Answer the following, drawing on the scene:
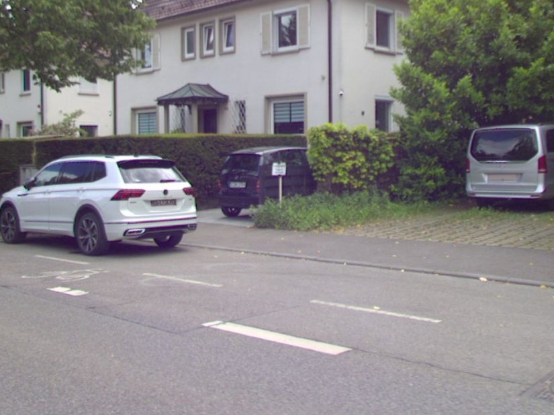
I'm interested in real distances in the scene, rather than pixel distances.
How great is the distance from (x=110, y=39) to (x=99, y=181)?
602cm

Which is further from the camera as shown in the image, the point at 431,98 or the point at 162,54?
the point at 162,54

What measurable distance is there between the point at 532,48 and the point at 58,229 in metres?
11.5

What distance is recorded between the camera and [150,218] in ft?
35.6

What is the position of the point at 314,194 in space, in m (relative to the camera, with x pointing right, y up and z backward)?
(0.82, 0.29, -14.61)

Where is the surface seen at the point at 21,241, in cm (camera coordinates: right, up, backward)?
(-491, -62, -1287)

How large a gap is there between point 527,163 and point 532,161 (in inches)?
3.9

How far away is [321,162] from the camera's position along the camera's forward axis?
14.5 metres

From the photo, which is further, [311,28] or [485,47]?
[311,28]

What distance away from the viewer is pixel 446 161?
16.6 metres

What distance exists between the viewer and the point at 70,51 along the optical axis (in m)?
15.6

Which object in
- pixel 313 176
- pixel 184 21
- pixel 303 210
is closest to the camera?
pixel 303 210

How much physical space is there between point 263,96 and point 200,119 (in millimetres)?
3506

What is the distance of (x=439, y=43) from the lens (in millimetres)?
16093

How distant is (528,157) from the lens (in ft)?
46.7

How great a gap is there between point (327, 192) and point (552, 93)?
5959mm

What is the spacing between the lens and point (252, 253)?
11.3 meters

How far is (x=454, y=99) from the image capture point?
16.3 meters

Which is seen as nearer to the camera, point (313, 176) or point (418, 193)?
point (313, 176)

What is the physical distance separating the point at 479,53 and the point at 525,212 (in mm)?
3857

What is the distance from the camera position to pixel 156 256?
11.1 metres

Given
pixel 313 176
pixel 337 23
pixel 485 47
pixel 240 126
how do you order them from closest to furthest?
pixel 313 176 < pixel 485 47 < pixel 337 23 < pixel 240 126

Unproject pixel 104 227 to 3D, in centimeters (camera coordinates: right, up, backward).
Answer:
(-277, -31, -1075)
